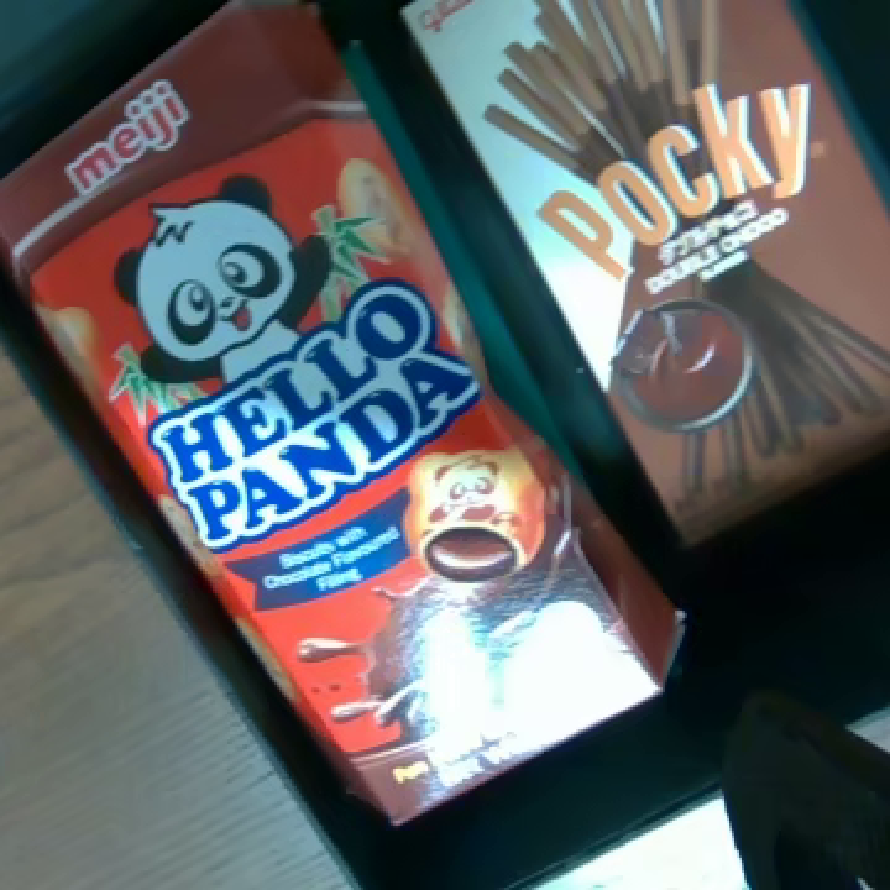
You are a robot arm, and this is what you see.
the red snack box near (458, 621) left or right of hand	right
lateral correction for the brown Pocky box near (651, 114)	right by 0.069 m
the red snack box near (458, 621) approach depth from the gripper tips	0.045 m
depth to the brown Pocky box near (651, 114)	0.184 m
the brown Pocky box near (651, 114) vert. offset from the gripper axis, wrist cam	up by 0.060 m
